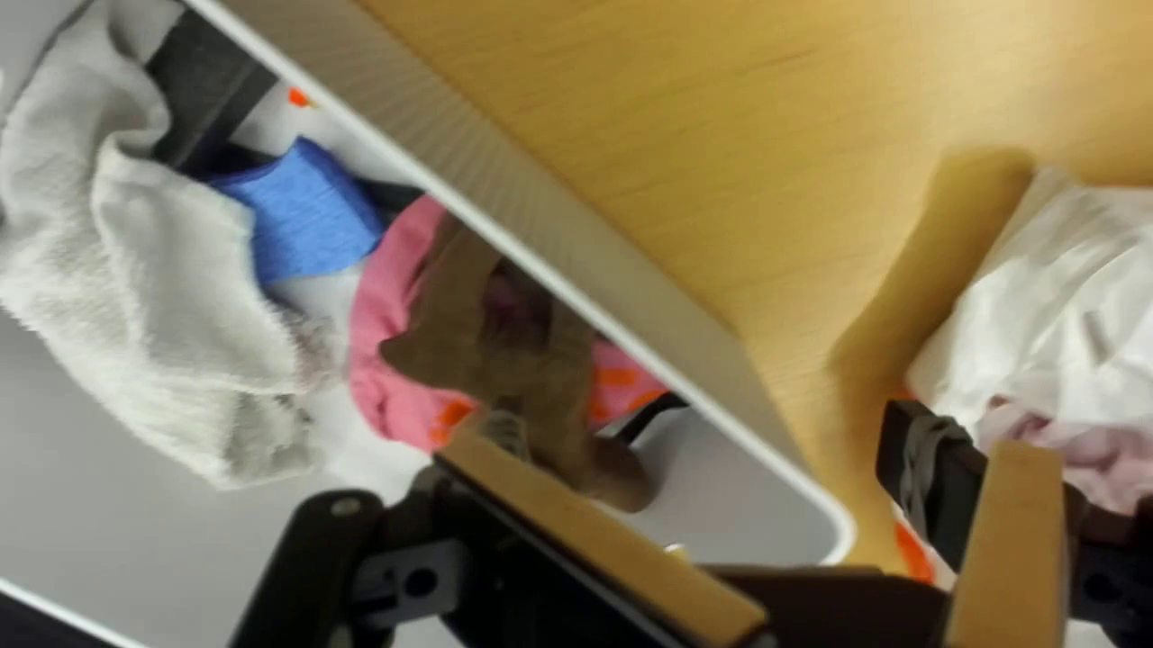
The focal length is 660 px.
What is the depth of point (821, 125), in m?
0.345
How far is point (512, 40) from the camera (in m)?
0.331
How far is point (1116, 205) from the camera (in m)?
0.337
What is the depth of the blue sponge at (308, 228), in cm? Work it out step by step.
True size ≈ 6.8 cm
Opposite edges: (274, 161), (331, 273)
Apparent size = sqrt((331 - 274)^2 + (273 - 161)^2) = 126 px
Distance = focal length * true size / apparent size = 660 * 6.8 / 126 = 35.6 cm
